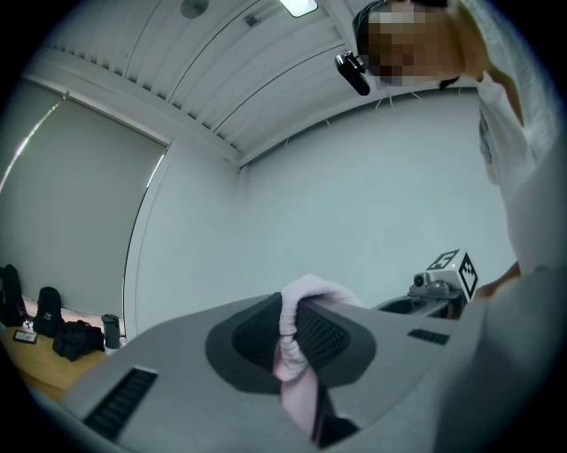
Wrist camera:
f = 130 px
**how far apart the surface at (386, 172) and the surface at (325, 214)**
22.6 inches

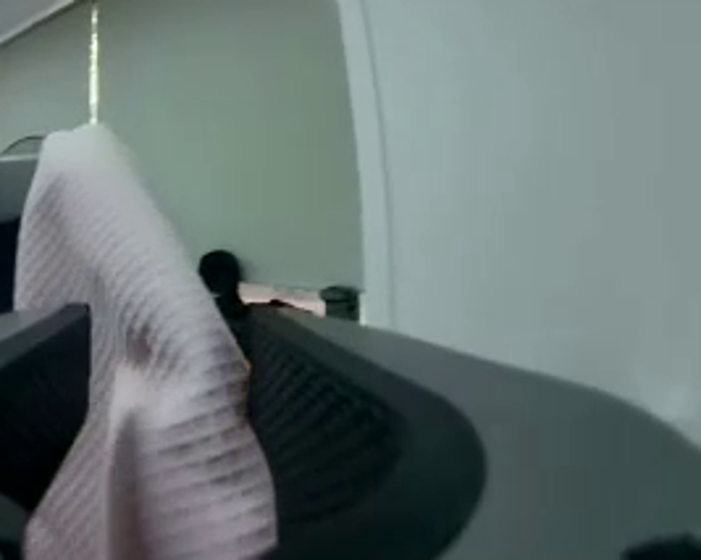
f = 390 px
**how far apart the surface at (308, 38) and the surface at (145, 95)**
39.3 inches

